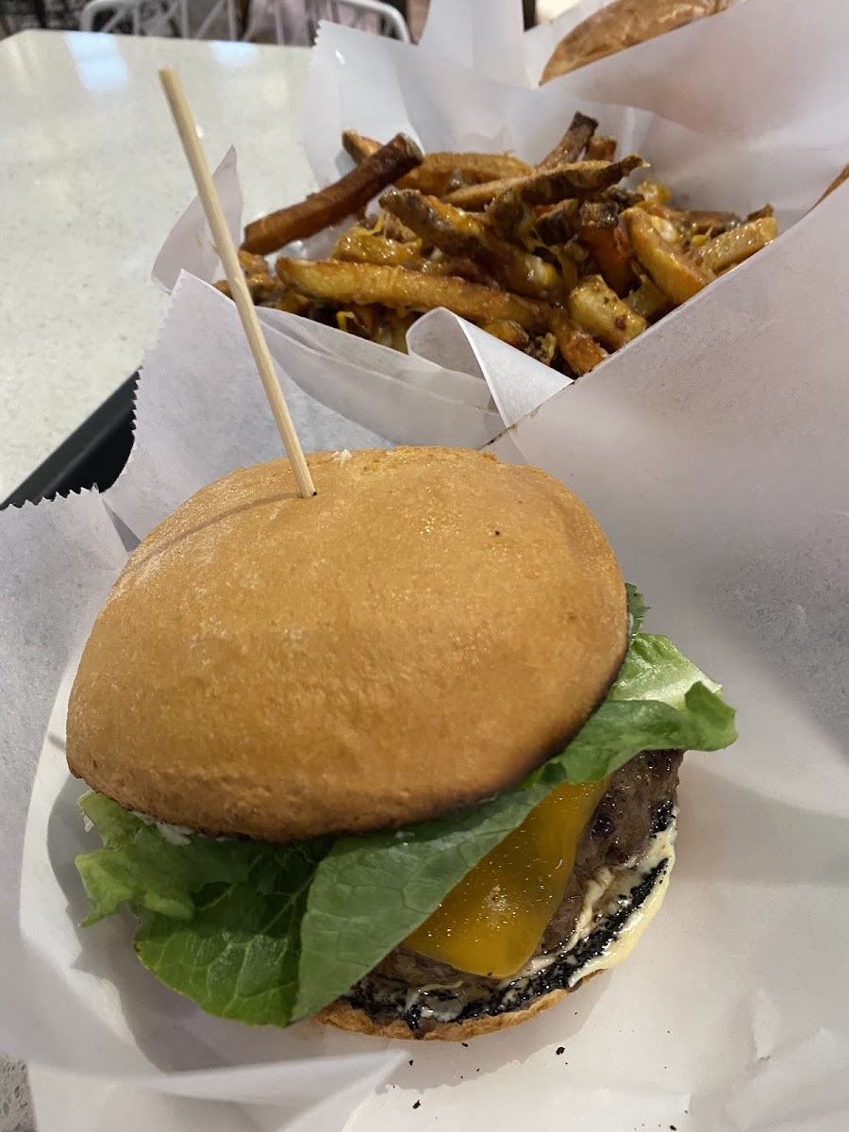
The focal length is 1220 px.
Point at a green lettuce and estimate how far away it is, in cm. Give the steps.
Position in the image: (357, 883)
Edge pixels: (141, 956), (720, 702)
Span in the image = sqrt((720 - 141)^2 + (956 - 702)^2) = 632 px
True span ≈ 12.1 cm
Depth = focal length * true span / span in the image = 1220 * 12.1 / 632 = 23.4 cm
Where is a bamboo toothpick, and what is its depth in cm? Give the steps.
Position in the image: (234, 277)
Edge pixels: (166, 67), (309, 494)
Span in the image = sqrt((309 - 166)^2 + (494 - 67)^2) = 450 px
True span ≈ 8.0 cm
Depth = focal length * true span / span in the image = 1220 * 8.0 / 450 = 21.7 cm
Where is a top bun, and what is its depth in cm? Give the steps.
Position in the image: (347, 643)
Edge pixels: (72, 720), (619, 575)
Span in the image = sqrt((619 - 72)^2 + (720 - 575)^2) = 566 px
True span ≈ 10.7 cm
Depth = focal length * true span / span in the image = 1220 * 10.7 / 566 = 23.1 cm
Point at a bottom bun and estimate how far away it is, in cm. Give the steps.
Position in the image: (541, 974)
Edge pixels: (341, 1029), (667, 887)
Span in the image = sqrt((667 - 341)^2 + (1029 - 887)^2) = 356 px
True span ≈ 7.4 cm
Depth = focal length * true span / span in the image = 1220 * 7.4 / 356 = 25.4 cm
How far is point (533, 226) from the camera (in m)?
0.340
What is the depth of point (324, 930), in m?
0.220
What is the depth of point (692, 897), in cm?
28.1
